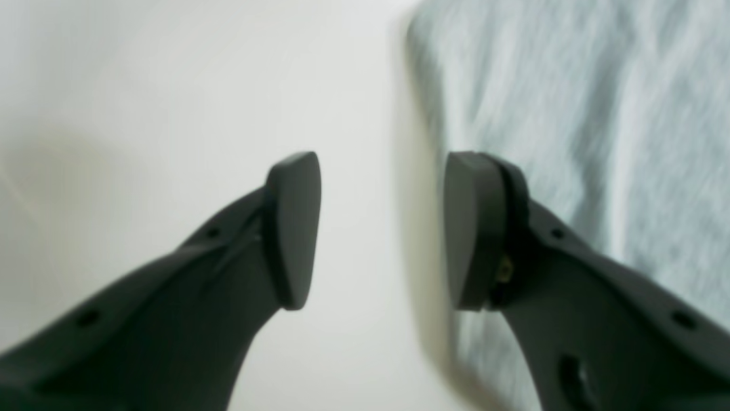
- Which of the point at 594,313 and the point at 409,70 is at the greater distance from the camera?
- The point at 409,70.
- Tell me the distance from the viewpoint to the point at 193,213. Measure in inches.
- 8.9 inches.
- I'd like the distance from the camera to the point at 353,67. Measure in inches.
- 9.5 inches.
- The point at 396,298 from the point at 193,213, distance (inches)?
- 5.2 inches.
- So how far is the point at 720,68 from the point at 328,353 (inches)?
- 13.4 inches.
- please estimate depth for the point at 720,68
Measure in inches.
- 9.7 inches.
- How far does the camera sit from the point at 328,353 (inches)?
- 8.7 inches.
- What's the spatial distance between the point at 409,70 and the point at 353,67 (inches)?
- 1.5 inches.
